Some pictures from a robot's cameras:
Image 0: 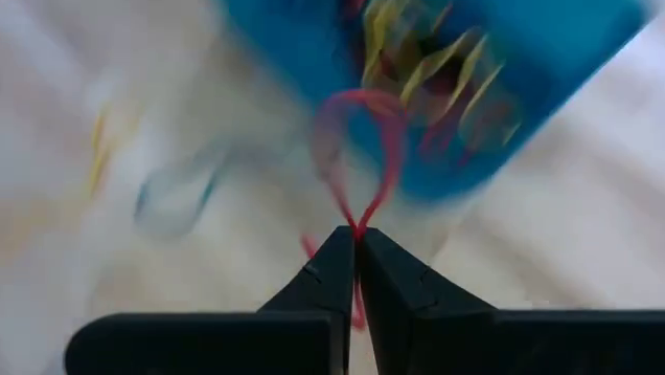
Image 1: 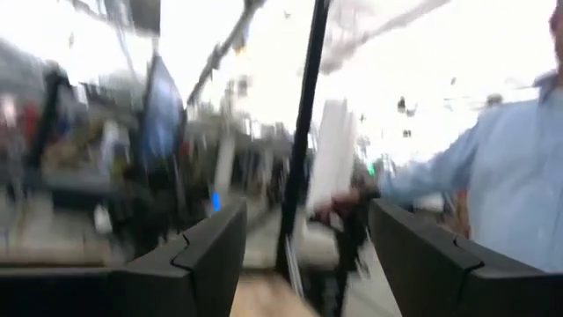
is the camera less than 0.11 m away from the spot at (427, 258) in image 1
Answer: yes
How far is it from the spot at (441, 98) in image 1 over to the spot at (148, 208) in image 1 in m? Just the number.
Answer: 3.499
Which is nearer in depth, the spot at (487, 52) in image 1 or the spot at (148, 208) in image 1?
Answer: spot at (148, 208) in image 1
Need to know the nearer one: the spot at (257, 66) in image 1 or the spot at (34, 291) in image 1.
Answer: spot at (34, 291) in image 1
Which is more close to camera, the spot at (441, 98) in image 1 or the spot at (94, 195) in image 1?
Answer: spot at (94, 195) in image 1
